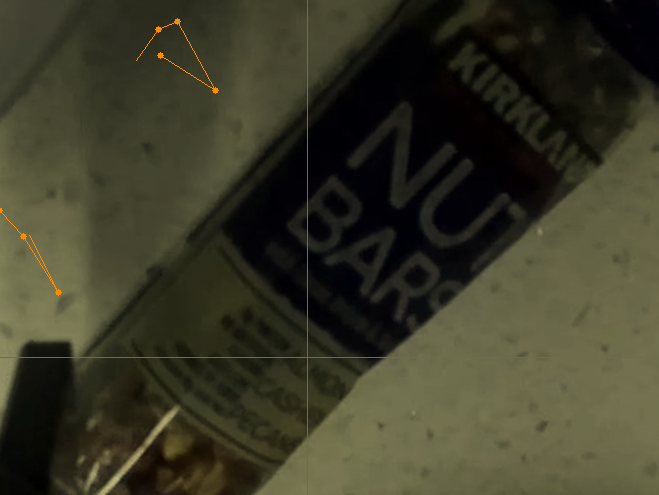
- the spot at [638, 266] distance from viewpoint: 7.8 in.
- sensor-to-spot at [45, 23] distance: 5.4 in.
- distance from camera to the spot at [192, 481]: 6.8 in.
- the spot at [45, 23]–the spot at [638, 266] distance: 4.4 in.
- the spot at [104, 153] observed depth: 6.4 in.
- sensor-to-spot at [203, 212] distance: 6.8 in.
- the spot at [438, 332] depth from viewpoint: 7.6 in.
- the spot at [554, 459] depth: 8.4 in.
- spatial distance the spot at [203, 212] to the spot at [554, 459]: 3.3 in.
